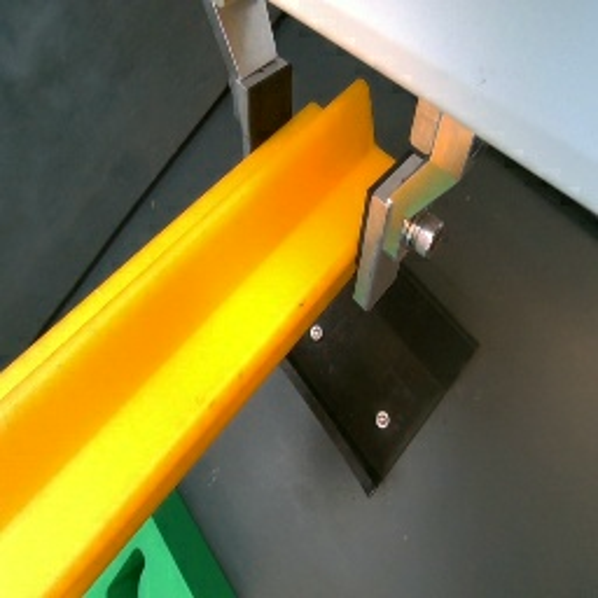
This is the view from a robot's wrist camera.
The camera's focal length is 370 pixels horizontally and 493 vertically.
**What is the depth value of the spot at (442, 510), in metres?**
About 0.267 metres

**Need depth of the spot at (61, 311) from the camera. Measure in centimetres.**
About 41.0 centimetres

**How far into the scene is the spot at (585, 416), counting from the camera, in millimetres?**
About 255 millimetres

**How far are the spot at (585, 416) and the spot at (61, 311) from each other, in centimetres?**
About 49.5 centimetres

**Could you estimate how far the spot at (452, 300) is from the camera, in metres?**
About 0.297 metres

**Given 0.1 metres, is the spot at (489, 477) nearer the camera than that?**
No

